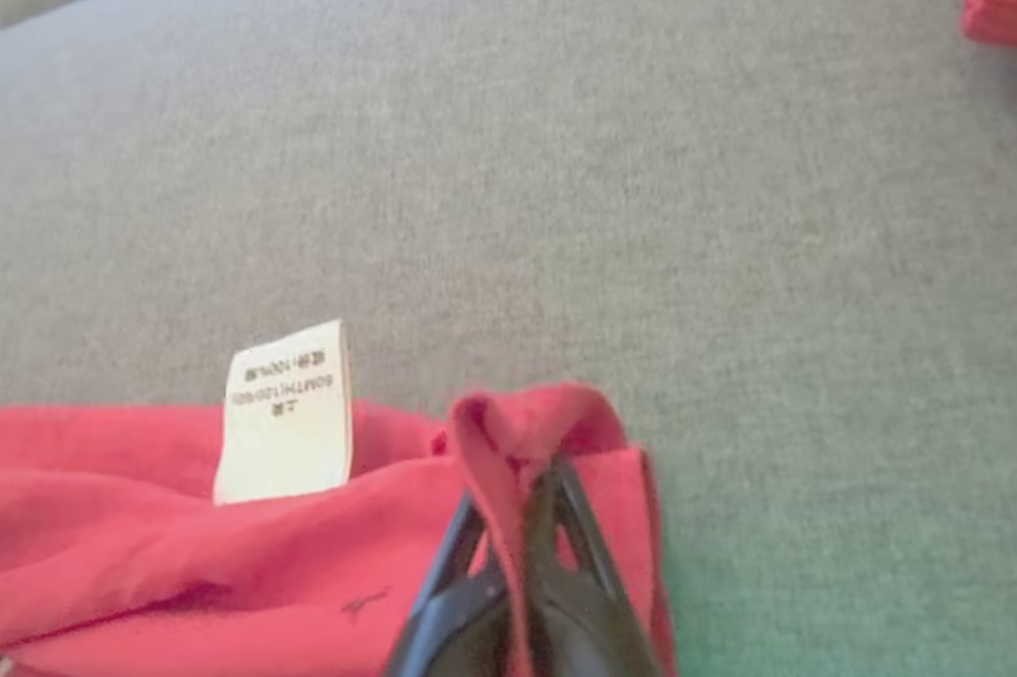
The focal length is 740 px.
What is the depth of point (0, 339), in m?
0.217
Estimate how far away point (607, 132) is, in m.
0.189
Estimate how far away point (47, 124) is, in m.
0.275
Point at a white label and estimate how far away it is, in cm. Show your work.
Position in the image: (284, 411)
Edge pixels: (272, 343), (287, 496)
Size in the image = sqrt((287 - 272)^2 + (496 - 343)^2) = 154 px
Real size ≈ 2.9 cm
Depth = focal length * real size / size in the image = 740 * 2.9 / 154 = 13.9 cm
